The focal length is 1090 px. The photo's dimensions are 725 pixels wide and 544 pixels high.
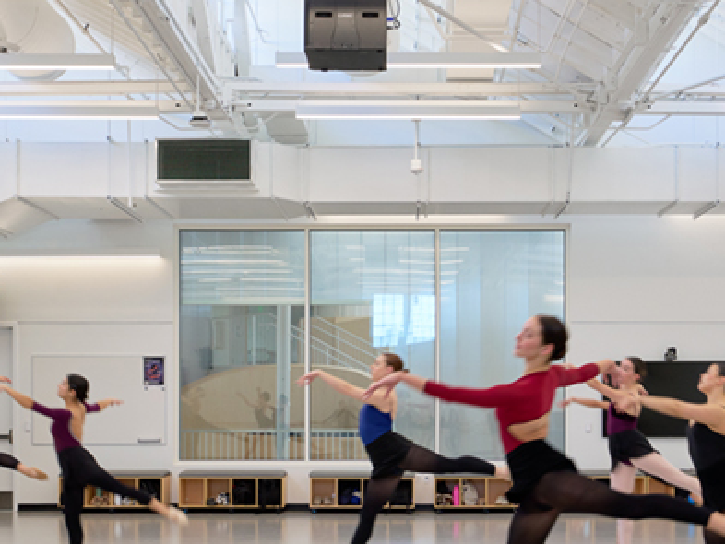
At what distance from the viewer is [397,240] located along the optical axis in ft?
49.5

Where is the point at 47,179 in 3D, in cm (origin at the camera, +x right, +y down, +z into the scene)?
(-381, -111, 1317)

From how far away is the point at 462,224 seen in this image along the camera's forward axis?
49.1 feet

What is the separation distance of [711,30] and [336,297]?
619 centimetres

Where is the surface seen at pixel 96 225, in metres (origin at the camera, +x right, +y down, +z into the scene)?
(-3.67, -0.63, 15.04)

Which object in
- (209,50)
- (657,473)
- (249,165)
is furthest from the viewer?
(249,165)

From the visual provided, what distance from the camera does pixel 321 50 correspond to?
8.01 metres

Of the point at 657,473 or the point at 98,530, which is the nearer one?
the point at 657,473

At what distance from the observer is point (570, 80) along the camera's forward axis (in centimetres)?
1247

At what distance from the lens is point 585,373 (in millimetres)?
4705

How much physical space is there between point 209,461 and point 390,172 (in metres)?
4.68

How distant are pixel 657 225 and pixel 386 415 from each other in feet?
26.8

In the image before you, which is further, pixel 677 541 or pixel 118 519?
pixel 118 519

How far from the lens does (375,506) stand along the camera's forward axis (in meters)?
7.49

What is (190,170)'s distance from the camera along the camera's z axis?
12897mm

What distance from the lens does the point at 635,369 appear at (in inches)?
279

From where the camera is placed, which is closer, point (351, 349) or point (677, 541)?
point (677, 541)

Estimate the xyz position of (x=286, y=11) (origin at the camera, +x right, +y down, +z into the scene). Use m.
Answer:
(-1.04, -3.58, 15.08)

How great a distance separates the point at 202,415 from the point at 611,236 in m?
6.13

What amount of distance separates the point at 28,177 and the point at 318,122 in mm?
4086

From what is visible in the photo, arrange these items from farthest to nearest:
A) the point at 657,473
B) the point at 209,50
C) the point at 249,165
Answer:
the point at 249,165 > the point at 209,50 > the point at 657,473

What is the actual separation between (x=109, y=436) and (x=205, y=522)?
93.7 inches

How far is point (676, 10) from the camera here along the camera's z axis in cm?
854
